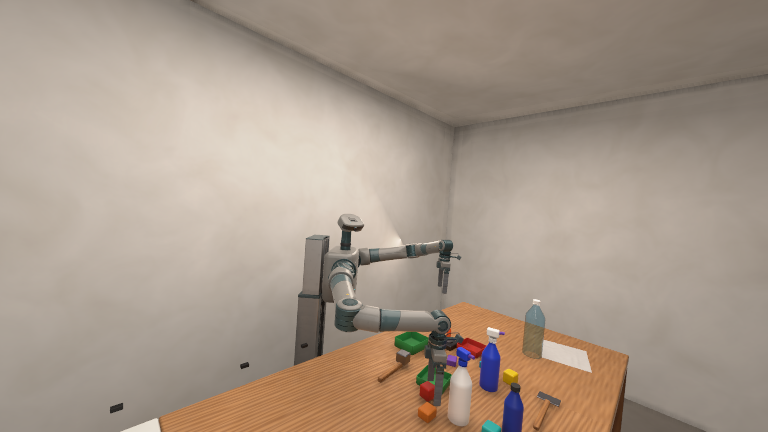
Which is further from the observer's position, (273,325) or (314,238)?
(273,325)

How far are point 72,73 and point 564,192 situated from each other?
3.521 metres

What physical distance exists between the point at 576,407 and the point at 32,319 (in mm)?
2389

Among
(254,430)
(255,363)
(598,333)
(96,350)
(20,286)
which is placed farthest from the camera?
(598,333)

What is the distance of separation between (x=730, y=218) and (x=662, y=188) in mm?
416

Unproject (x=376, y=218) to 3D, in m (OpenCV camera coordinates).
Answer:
(-0.074, 0.025, 2.722)

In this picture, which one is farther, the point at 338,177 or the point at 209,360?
the point at 338,177

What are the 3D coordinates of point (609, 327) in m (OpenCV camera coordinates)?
(1.974, 0.976, 2.428)

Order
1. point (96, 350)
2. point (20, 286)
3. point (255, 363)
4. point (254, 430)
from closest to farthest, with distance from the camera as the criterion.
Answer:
1. point (254, 430)
2. point (20, 286)
3. point (96, 350)
4. point (255, 363)

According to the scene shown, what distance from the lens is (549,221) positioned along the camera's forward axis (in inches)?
109.41

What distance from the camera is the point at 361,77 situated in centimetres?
236.8

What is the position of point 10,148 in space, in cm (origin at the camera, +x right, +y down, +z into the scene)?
(-159.0, -28.7, 118.1)

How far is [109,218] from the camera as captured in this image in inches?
55.44

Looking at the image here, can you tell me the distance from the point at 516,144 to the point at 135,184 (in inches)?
127.09

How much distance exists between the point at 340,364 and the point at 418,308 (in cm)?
216.6

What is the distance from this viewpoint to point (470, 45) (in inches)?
70.94

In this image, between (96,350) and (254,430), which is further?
(96,350)

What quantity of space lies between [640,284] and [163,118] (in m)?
3.598

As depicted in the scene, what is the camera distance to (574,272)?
2619 millimetres

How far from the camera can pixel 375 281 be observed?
2779 millimetres

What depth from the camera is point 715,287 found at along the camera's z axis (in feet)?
6.603

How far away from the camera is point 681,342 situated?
6.967ft

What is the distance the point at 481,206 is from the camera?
328.8cm
